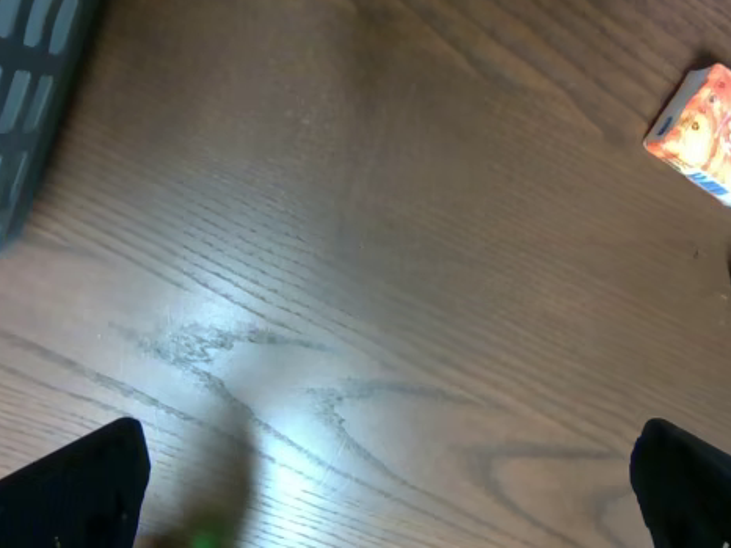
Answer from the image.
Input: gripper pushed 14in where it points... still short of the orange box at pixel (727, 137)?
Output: no
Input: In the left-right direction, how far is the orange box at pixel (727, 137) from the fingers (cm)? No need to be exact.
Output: 19 right
